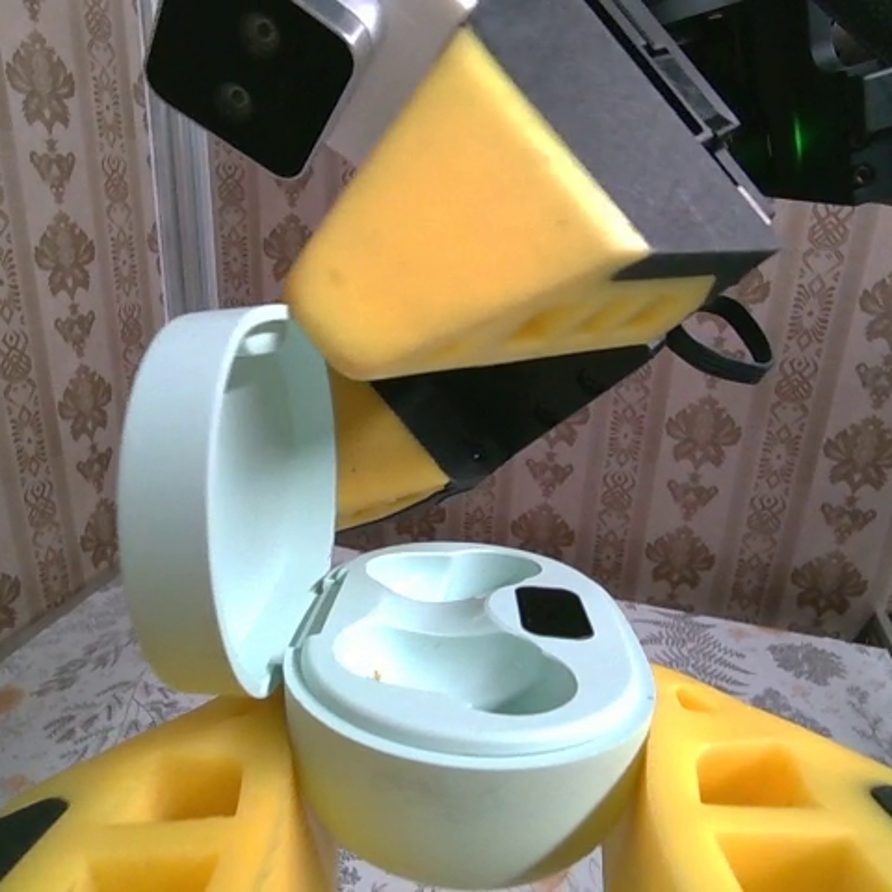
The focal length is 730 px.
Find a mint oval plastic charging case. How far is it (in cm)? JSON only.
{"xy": [469, 682], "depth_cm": 7.9}
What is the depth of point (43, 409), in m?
0.63
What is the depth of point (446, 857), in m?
0.07
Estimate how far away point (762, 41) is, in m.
0.20
